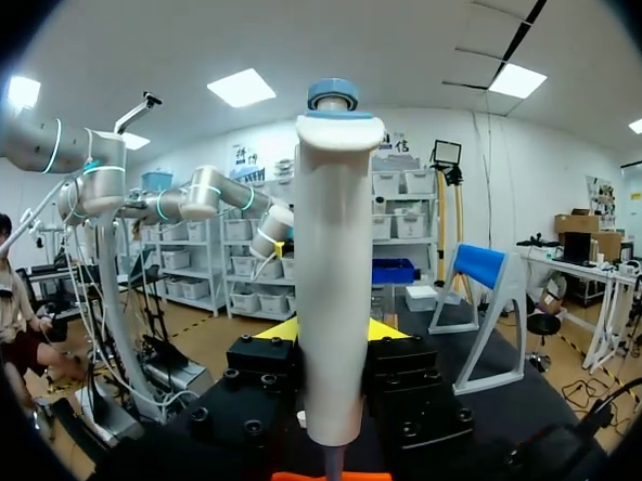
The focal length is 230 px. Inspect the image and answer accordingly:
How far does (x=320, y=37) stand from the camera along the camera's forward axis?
1330 millimetres

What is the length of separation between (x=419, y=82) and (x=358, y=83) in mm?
676

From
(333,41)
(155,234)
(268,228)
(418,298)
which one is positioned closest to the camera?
(268,228)

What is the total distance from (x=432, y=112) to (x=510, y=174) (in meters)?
1.346

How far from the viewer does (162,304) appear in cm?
280.3

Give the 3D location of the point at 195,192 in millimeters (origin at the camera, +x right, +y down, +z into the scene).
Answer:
(-432, -162, 690)

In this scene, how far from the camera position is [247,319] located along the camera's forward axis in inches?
101.09

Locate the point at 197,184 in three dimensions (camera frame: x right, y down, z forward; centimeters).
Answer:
(-42.6, -18.8, 69.2)

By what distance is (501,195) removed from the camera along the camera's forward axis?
7.223 feet

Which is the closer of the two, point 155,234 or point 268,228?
point 268,228

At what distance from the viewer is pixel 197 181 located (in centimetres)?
69.2

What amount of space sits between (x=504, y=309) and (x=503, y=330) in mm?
575

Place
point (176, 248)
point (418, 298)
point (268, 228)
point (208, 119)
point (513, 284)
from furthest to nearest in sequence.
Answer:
1. point (176, 248)
2. point (208, 119)
3. point (418, 298)
4. point (268, 228)
5. point (513, 284)

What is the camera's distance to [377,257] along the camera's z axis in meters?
2.636

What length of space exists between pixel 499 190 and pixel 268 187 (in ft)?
9.301

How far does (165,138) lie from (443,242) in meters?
4.247

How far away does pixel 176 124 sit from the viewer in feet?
8.350

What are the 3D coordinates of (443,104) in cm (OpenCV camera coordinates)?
(153.6, -173.5, 223.3)

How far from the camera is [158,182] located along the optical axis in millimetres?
2802

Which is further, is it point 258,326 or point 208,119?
point 208,119

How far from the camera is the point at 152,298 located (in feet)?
10.034

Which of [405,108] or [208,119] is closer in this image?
[405,108]

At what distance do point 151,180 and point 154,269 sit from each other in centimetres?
203.2
